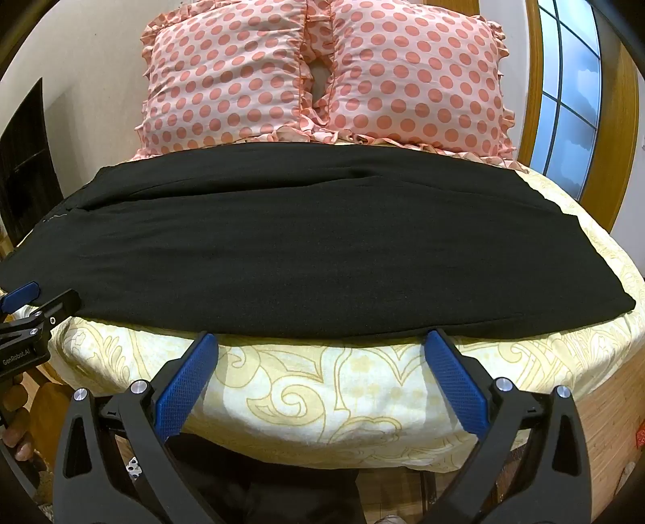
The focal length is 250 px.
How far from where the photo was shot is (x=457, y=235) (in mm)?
163

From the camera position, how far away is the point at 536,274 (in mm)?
134

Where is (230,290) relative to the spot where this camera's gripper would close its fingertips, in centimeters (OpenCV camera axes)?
(-5.1, -2.3, 0.0)

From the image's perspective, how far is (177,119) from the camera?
1.288 ft

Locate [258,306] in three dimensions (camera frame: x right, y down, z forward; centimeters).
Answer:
(-3.2, 2.1, 12.3)

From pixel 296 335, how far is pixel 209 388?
49 millimetres

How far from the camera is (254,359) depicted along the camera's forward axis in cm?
10.7

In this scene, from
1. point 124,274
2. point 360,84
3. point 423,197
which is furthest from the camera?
point 360,84

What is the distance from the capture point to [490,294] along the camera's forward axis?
124 millimetres

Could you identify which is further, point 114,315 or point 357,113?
point 357,113

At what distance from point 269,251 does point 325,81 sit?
1.613ft

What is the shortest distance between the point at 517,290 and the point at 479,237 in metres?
0.054

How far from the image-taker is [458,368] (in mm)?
78

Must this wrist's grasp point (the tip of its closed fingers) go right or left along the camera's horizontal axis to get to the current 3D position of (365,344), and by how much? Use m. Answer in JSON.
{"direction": "right", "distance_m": 0.019}

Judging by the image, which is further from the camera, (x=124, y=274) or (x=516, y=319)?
(x=124, y=274)

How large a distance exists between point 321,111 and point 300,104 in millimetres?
55

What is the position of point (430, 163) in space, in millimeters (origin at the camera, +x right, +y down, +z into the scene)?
(137, -129, 277)

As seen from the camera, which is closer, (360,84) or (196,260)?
(196,260)

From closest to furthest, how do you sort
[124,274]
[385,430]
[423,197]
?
[385,430] < [124,274] < [423,197]

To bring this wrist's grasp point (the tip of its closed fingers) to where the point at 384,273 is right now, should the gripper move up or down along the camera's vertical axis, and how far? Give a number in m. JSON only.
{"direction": "up", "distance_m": 0.032}

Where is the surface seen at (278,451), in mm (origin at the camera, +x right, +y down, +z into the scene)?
(-21, 90, 95)

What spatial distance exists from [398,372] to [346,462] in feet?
0.188

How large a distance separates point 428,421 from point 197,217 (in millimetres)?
217

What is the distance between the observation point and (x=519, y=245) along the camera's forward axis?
0.518 feet

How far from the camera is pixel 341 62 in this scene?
1.198ft

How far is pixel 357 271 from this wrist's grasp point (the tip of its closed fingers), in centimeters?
3.9

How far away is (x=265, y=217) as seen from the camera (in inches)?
7.36
